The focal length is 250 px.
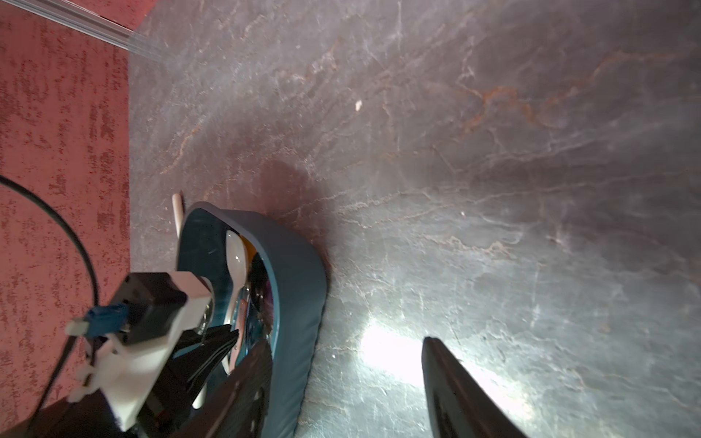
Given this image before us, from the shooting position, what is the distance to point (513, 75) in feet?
0.449

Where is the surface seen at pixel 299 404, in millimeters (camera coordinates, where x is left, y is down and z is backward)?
(44, 171, -237)

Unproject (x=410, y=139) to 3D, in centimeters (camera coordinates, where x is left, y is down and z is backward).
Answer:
(-4.5, -4.9, -17.3)

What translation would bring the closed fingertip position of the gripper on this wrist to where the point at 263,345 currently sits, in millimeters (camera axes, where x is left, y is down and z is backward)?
(32, -4, 1)

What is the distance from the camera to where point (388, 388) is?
0.187 metres

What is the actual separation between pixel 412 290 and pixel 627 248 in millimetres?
109

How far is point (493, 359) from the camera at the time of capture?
0.146 m

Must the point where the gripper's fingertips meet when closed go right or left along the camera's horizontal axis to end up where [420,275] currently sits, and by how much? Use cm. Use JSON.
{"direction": "right", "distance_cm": 5.1}

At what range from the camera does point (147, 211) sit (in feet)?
1.677

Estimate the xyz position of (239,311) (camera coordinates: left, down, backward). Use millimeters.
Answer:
(122, 104, -281)

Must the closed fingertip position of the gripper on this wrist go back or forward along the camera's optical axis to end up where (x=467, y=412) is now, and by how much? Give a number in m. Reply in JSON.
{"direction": "back", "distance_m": 0.029}

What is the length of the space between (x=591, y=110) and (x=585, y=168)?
26 millimetres

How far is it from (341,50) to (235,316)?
0.280 m

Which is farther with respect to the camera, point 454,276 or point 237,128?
point 237,128

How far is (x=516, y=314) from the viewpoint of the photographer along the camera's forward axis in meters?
0.139

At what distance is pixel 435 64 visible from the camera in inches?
6.38

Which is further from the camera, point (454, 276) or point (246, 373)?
point (454, 276)

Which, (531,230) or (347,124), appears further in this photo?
(347,124)

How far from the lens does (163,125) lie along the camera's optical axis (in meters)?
0.450

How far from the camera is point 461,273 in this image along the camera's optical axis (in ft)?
0.509

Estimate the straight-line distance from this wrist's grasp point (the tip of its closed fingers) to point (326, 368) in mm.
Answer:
153

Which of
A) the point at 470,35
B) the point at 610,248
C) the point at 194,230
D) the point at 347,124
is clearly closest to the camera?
the point at 610,248

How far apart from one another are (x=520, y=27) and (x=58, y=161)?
2.714ft

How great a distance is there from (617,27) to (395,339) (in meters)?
0.202

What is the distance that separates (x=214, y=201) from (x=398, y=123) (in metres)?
0.278

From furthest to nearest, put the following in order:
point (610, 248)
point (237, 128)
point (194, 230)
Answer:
point (237, 128), point (194, 230), point (610, 248)

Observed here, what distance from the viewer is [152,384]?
0.173 meters
